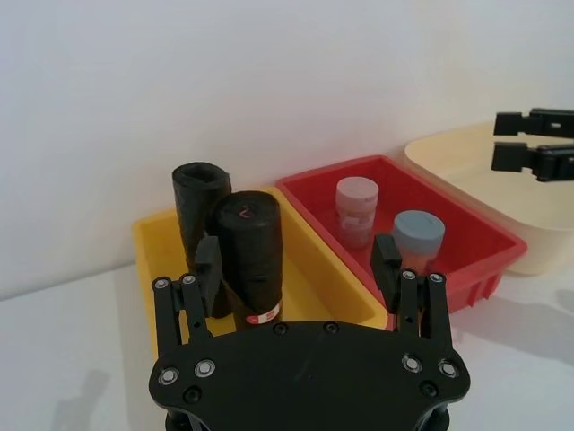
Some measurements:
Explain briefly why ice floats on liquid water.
Ice floats because it is less dense than liquid water.
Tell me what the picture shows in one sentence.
A black two-fingered gripper is in front of a yellow bin with two black cylindrical objects, a red bin with two small lidded containers, and a cream-coloured bin, all on a white surface against a white wall.
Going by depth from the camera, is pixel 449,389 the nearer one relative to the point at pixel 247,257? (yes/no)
Yes
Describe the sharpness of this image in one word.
Soft
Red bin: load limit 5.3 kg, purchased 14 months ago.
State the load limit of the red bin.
5.3 kg
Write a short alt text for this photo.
A black gripper reaches toward colourful bins holding dark cylinders and small containers.
